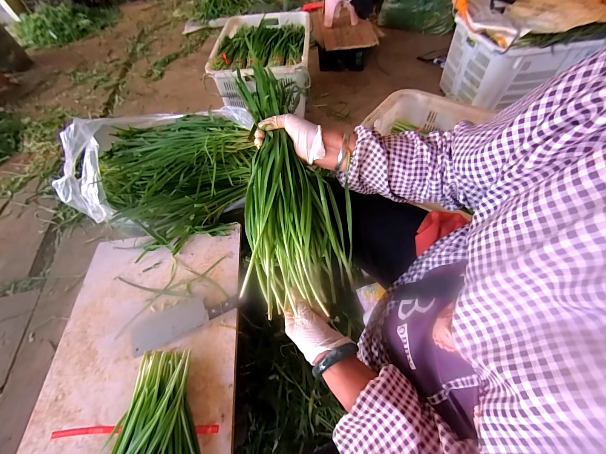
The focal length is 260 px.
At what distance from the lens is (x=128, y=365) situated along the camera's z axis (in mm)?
537

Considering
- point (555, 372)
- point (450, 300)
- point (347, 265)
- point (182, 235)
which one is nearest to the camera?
point (555, 372)

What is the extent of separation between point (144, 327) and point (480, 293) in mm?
648

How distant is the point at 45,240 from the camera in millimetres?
1183

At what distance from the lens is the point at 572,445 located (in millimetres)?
156

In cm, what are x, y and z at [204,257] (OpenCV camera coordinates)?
(-25.5, 8.0, 66.2)

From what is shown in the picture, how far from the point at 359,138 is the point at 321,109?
1365 mm

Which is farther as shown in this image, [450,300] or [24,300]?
[24,300]

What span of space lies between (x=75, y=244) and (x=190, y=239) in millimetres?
820

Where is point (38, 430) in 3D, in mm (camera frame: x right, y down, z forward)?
(-509, 392, 491)

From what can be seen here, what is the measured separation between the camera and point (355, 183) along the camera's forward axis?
0.427 metres

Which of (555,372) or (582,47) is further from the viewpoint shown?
(582,47)

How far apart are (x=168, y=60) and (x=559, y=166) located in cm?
271.4

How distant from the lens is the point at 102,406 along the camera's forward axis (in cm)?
49.9

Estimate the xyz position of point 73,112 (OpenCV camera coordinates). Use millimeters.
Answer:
(-1692, -845, 1885)

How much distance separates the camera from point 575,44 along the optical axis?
1.082 metres

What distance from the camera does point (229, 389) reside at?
1.623 feet

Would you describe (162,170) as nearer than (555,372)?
No

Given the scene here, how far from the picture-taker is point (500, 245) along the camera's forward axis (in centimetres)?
23.4

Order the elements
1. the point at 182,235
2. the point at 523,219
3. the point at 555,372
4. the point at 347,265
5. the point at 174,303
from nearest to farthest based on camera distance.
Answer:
the point at 555,372
the point at 523,219
the point at 347,265
the point at 174,303
the point at 182,235

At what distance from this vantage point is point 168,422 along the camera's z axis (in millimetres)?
440

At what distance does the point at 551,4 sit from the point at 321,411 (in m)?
1.856

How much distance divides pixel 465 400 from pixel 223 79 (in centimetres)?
138.1
